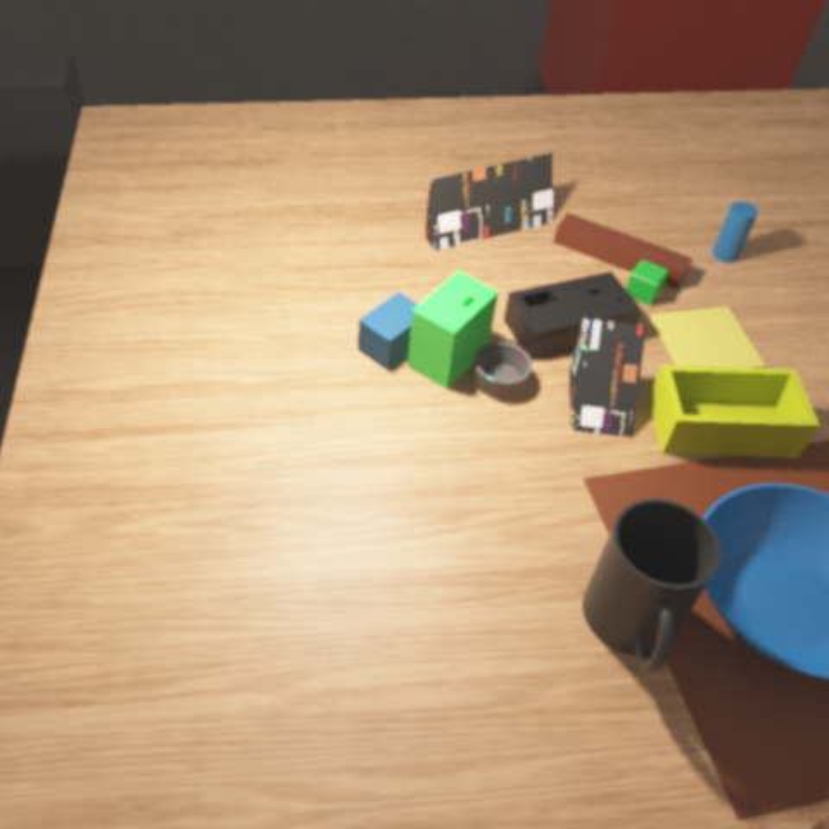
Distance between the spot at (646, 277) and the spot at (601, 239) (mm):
81
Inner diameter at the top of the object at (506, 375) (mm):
50
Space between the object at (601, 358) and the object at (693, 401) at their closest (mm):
18
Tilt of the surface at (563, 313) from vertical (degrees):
90
